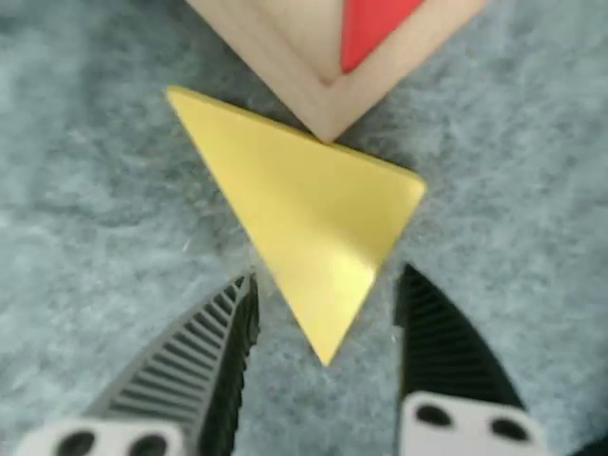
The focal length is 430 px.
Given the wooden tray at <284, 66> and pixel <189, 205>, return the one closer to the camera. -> wooden tray at <284, 66>
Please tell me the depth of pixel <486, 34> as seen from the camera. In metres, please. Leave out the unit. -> 0.105
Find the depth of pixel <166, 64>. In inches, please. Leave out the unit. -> 4.2
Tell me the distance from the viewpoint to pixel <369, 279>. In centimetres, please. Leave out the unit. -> 12.4
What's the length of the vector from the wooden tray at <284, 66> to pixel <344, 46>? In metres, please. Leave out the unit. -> 0.015
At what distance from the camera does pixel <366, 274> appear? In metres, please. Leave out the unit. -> 0.123
